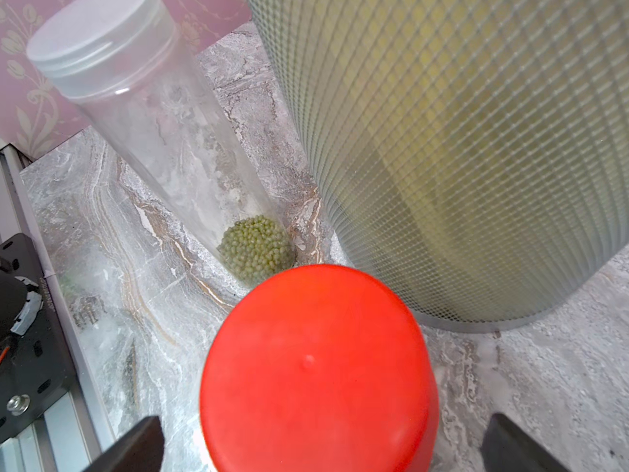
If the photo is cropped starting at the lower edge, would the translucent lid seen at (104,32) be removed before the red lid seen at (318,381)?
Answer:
no
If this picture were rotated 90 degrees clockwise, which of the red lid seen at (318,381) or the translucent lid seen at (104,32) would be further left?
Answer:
the red lid
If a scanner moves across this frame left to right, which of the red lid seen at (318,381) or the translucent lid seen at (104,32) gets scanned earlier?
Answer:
the translucent lid
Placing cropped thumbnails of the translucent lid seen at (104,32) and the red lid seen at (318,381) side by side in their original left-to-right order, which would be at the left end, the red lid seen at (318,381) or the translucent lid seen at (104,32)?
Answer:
the translucent lid
